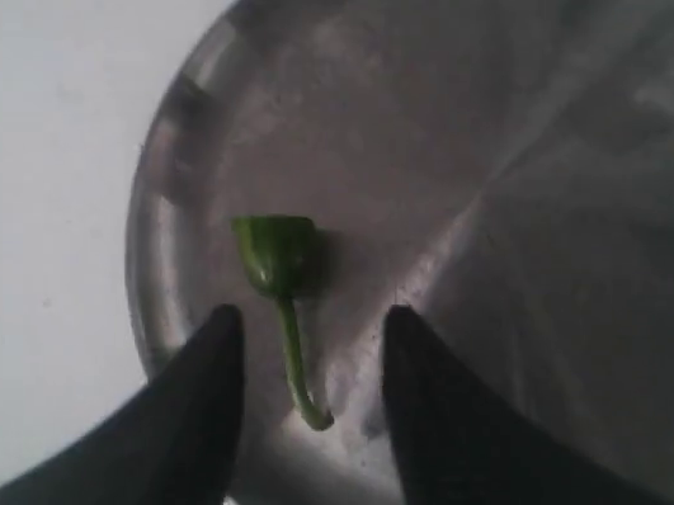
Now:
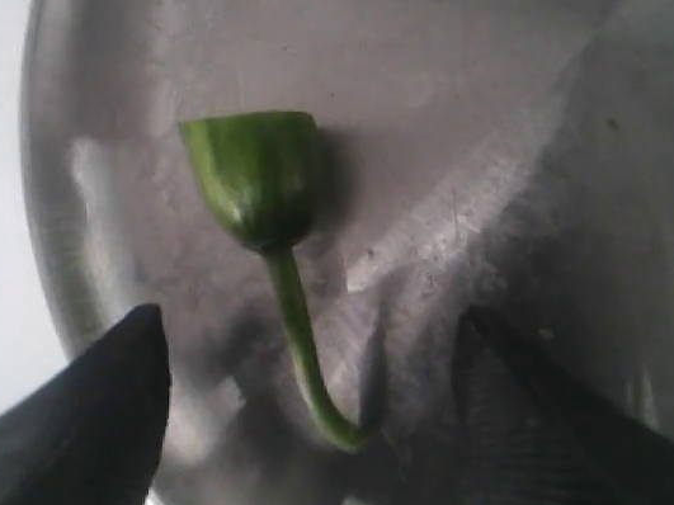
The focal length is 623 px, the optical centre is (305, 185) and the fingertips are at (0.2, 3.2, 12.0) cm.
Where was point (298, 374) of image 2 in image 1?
[290, 378]
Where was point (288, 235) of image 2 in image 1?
[293, 289]
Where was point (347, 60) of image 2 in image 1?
[336, 190]
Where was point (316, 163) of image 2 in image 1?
[312, 249]
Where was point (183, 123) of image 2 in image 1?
[234, 218]
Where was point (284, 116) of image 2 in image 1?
[295, 219]
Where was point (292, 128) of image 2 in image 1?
[299, 226]
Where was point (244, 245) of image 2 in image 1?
[263, 295]
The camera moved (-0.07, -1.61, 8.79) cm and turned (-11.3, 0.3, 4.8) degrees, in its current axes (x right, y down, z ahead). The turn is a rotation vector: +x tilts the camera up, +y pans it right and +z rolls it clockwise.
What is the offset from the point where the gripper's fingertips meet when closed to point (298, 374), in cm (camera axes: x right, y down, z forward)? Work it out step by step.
Match in image 1: (290, 378)
Lens distortion: small
With the camera's turn undone = (290, 378) rotated by (11.3, -0.3, -4.8) degrees = (298, 250)
Parallax in y = 250 - 374 = -124 px
Pixels from centre = 250 - 185 = 65 px
Depth = (focal length × move down - pixels from centre × move ahead) / parallax = (623 × (-1.61) - 65 × 8.79) / (-124) = (-1003.03 - 571.35) / (-124) = -1574.38 / (-124) = 12.7 cm
Right of the camera = (x - centre x) × depth / focal length = (298 - 305) × 12.7 / 623 = -0.1 cm
Down from the camera = (y - centre y) × depth / focal length = (374 - 185) × 12.7 / 623 = 3.9 cm
Offset = (right, down, depth) - fingertips = (-0.1, 3.9, 12.7) - (0.2, 3.2, 12.0) = (-0.3, 0.7, 0.7) cm
Would the fingertips close on that exact spot? yes
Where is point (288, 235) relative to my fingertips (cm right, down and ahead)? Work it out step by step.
Match in image 1: (293, 289)
Lens distortion: small
With the camera's turn undone = (293, 289) rotated by (11.3, -0.3, -4.8) degrees = (293, 166)
Parallax in y = 166 - 235 = -69 px
Pixels from centre = 166 - 185 = -19 px
Depth = (focal length × move down - pixels from centre × move ahead) / parallax = (623 × (-1.61) - (-19) × 8.79) / (-69) = (-1003.03 - (-167.01)) / (-69) = -836.02 / (-69) = 12.1 cm
Right of the camera = (x - centre x) × depth / focal length = (288 - 305) × 12.1 / 623 = -0.3 cm
Down from the camera = (y - centre y) × depth / focal length = (235 - 185) × 12.1 / 623 = 1.0 cm
Offset = (right, down, depth) - fingertips = (-0.3, 1.0, 12.1) - (0.2, 3.2, 12.0) = (-0.5, -2.2, 0.1) cm
Would the fingertips close on that exact spot? no
